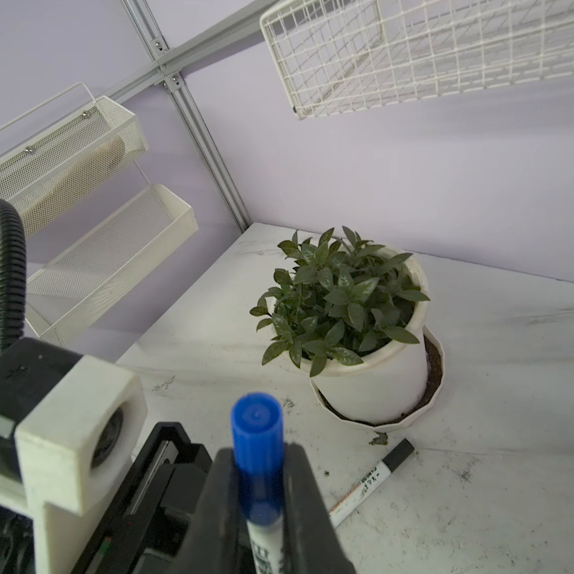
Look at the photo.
Sorting items by how far they are from the camera, closest first, does the blue cap seen at 254,418 come after the black-ended pen seen at 379,473?
Answer: No.
After rotating the photo 90 degrees clockwise, is the blue cap seen at 254,418 higher or lower than the black-ended pen seen at 379,473?
Answer: Higher.
If the black-ended pen seen at 379,473 had to be moved to sit on the centre marker, should it go right or left?
Answer: Left.
